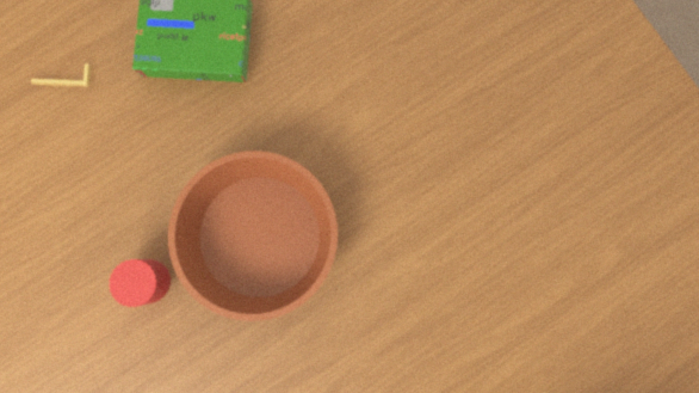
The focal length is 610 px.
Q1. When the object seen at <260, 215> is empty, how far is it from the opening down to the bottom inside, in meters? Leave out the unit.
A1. 0.03

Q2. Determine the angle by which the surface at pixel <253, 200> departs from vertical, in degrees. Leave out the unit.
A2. 90

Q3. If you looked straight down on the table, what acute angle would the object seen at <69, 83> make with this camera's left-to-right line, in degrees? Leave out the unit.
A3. 2

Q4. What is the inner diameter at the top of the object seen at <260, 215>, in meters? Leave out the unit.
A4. 0.09

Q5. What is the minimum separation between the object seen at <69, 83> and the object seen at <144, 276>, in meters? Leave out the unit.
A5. 0.11

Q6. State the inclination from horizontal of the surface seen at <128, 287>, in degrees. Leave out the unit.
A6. 0

